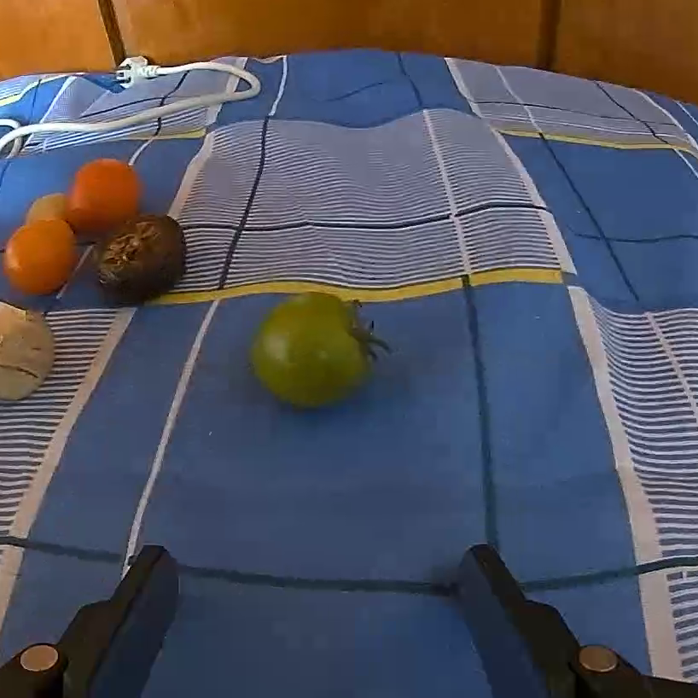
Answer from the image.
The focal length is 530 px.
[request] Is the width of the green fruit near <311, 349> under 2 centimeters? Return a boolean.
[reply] False
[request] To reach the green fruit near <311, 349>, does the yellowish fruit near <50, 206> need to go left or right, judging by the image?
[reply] Right
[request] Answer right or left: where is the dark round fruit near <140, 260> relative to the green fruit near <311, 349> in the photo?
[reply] Left
